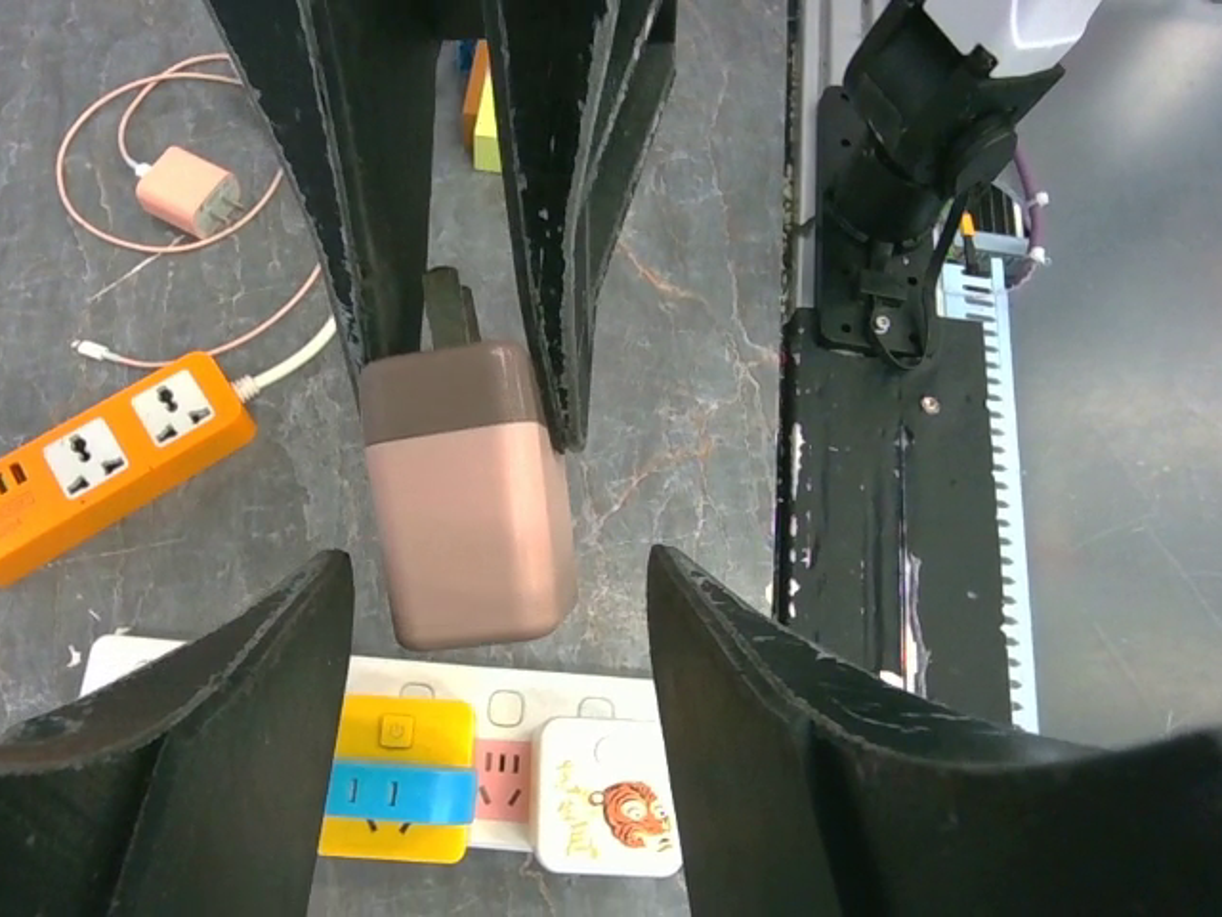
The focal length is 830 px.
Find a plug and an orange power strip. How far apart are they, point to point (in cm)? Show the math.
Plug: at (188, 191), depth ≈ 48.7 cm
Orange power strip: at (25, 511), depth ≈ 40.9 cm
Gap across the image ≈ 19.1 cm
Depth gap = 48.7 − 40.9 = 7.8 cm
Total distance = √(gap across the image² + depth gap²) = √(19.1² + 7.8²) = 20.6 cm
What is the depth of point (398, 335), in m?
0.134
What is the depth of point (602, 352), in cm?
48.3
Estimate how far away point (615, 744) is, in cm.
32.1
